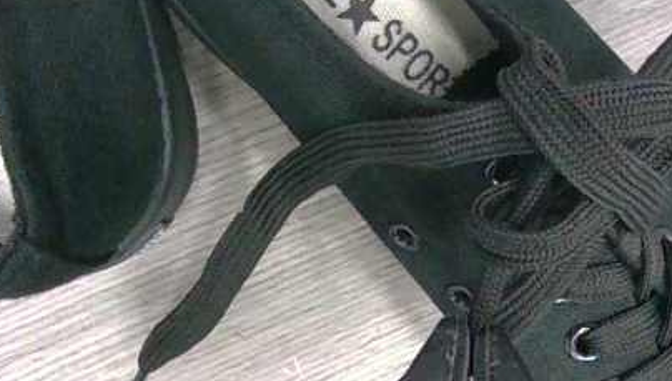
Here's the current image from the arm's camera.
In three-dimensional space, how far apart are the spot at pixel (581, 350) and the spot at pixel (533, 265)?
A straight line from the spot at pixel (581, 350) to the spot at pixel (533, 265) would be 3.4 centimetres long.

Checking: how far is the spot at pixel (373, 267) from my camera right now?
In camera coordinates, the spot at pixel (373, 267) has a depth of 20.5 centimetres.

i need the depth for the spot at pixel (533, 265)
In this image, the depth of the spot at pixel (533, 265) is roughly 13.9 centimetres.

How much distance separates the camera from the spot at pixel (588, 173)?
Relative to the camera, the spot at pixel (588, 173) sits at a depth of 12.7 centimetres.

